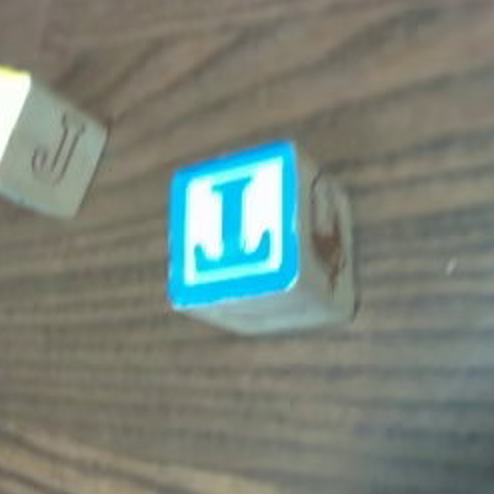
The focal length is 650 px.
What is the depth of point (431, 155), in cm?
14.6
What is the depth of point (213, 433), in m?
0.16
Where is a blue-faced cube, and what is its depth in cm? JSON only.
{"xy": [261, 211], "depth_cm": 12.6}
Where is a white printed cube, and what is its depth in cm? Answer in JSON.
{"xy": [21, 143], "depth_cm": 17.2}
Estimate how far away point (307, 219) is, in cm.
12.6
